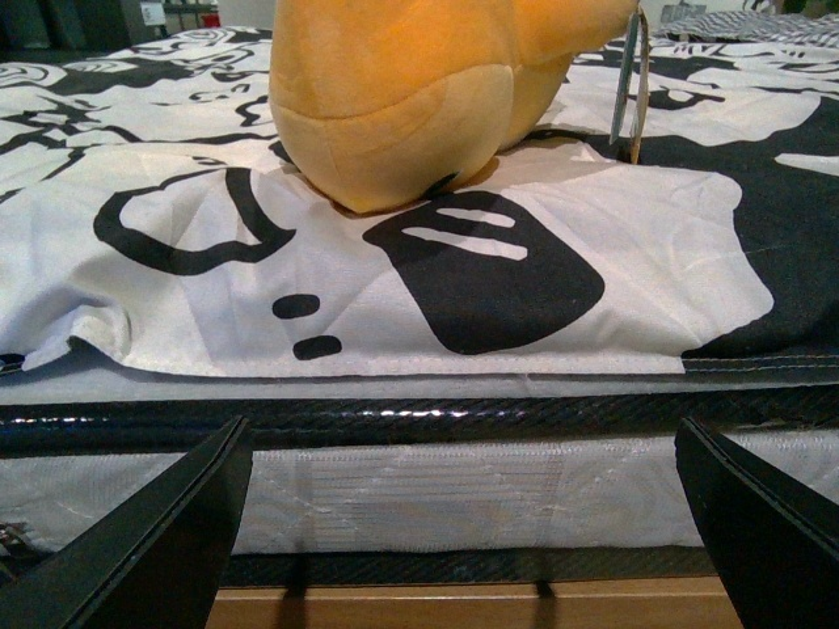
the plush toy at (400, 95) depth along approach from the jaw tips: 12.2cm
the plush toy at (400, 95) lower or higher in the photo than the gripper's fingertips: higher
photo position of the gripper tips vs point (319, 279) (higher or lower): lower
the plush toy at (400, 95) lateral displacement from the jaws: left by 1.5cm
